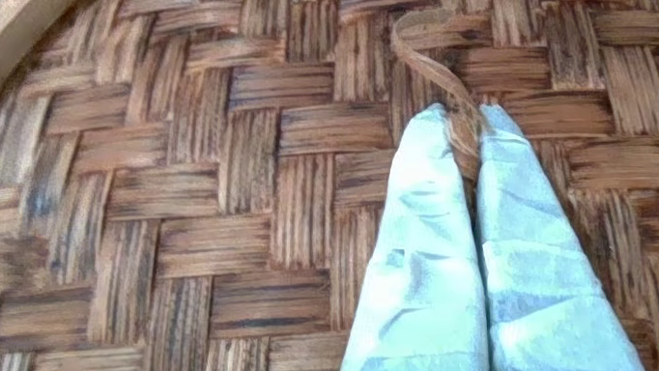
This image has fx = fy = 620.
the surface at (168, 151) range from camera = 0.161 meters
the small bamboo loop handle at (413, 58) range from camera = 0.158 meters
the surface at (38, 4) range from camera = 0.182 meters
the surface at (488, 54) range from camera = 0.156 meters
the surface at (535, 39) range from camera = 0.156 meters
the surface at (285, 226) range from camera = 0.148 meters
